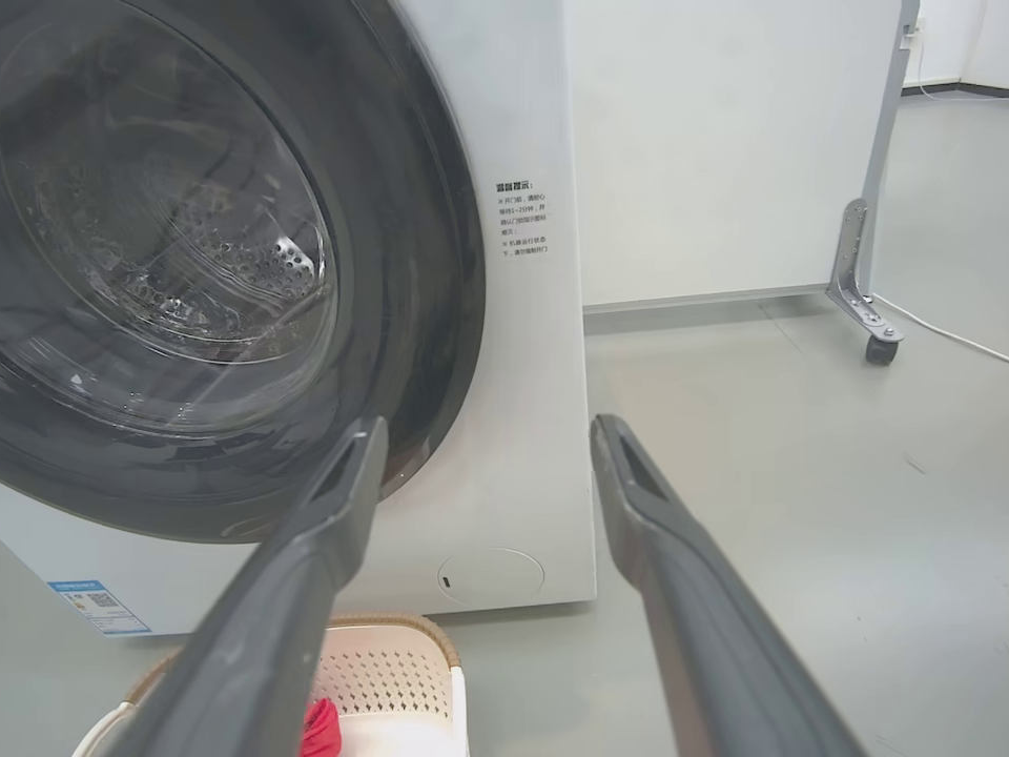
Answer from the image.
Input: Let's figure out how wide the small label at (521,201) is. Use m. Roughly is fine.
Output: 0.03 meters.
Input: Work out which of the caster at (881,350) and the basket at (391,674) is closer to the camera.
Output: The basket.
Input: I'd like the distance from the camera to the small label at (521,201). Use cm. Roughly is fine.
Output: 32 centimeters.
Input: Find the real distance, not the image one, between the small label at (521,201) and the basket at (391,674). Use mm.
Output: 413 millimeters.
